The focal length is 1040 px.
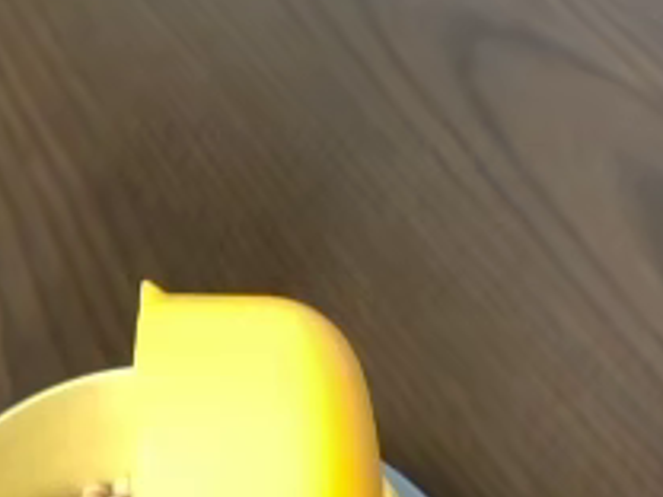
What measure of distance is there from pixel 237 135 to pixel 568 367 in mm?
154

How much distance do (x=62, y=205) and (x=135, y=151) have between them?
4.0cm

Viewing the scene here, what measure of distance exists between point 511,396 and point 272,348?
0.24 m

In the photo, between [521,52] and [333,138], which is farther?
[521,52]

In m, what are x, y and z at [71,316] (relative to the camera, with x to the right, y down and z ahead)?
(-0.092, 0.024, 0.358)

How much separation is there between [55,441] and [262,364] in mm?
142

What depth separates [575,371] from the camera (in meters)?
0.37

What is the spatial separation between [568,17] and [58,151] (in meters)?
0.23

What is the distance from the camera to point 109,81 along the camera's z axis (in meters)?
0.43

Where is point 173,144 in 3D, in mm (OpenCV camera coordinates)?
(-64, -42, 414)

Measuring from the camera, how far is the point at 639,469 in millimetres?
346

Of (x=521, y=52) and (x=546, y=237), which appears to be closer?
(x=546, y=237)

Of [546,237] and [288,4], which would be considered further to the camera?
[288,4]

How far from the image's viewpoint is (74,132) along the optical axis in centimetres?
41.5

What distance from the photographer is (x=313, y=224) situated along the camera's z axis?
0.40 m

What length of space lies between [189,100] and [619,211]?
17.1cm

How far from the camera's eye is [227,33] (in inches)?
18.07

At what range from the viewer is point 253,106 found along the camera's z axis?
433 millimetres

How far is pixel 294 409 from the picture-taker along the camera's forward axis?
125 mm

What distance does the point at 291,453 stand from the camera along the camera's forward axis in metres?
0.12

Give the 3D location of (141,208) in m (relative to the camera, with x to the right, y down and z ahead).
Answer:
(-0.073, -0.015, 0.392)
